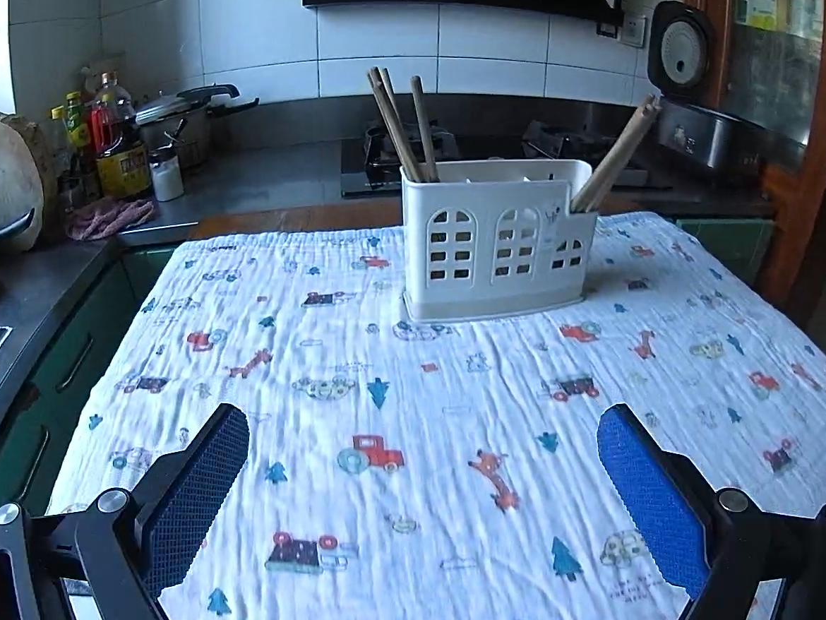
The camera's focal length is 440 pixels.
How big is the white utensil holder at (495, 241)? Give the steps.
Actual size ≈ 15.8 cm
Edge pixels: (498, 159), (501, 315)
Size in pixels = √((501 − 498)² + (315 − 159)²) = 156 px
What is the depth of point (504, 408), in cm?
33.3
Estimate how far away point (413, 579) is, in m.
0.214
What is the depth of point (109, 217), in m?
0.654
